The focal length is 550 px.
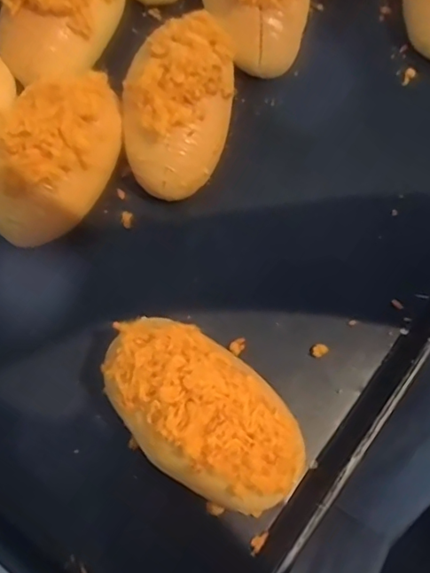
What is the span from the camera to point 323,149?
413 mm

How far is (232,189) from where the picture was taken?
39.7cm

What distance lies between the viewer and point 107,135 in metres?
0.359

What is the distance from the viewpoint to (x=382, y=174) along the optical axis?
1.338 feet

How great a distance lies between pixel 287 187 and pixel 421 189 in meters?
0.095

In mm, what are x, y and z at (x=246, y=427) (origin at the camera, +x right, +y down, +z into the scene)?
(16, 74, 288)

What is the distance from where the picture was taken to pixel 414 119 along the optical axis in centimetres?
42.4

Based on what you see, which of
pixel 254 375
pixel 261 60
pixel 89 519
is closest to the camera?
pixel 254 375

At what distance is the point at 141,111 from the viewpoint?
353mm

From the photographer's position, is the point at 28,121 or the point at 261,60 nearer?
the point at 28,121

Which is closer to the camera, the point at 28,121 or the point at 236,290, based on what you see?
the point at 28,121

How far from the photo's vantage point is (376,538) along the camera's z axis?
0.347m

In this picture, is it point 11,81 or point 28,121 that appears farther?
point 11,81

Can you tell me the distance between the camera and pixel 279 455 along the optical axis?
293 mm

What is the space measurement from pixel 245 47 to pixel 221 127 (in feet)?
0.252

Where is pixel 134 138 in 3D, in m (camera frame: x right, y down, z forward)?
(-0.054, -0.098, 0.360)

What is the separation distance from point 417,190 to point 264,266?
12.6 cm

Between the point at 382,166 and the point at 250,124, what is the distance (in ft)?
0.333

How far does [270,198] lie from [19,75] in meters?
0.201

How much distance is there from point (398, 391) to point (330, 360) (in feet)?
0.150

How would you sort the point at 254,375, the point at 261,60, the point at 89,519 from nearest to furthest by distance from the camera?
1. the point at 254,375
2. the point at 89,519
3. the point at 261,60

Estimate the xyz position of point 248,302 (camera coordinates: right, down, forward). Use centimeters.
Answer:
(2.2, 1.1, 37.0)

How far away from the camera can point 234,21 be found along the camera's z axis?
398 millimetres
